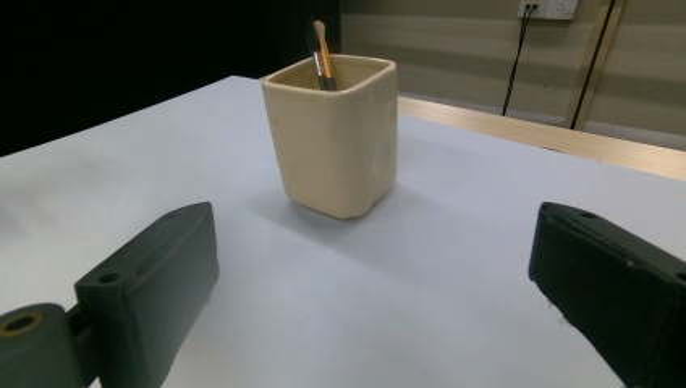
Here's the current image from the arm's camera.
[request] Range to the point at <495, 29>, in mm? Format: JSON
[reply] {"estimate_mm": 1296}
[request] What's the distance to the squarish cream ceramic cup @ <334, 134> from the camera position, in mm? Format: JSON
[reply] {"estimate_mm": 237}
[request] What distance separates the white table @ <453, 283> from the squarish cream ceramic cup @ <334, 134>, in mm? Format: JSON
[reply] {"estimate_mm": 126}
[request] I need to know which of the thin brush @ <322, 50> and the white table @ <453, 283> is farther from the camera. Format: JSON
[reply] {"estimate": "thin brush"}
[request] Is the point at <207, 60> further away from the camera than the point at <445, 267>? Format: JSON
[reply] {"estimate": true}
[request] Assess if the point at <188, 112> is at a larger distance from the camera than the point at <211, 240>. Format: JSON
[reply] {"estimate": true}
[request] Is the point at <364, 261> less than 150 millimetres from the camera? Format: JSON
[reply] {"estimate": false}
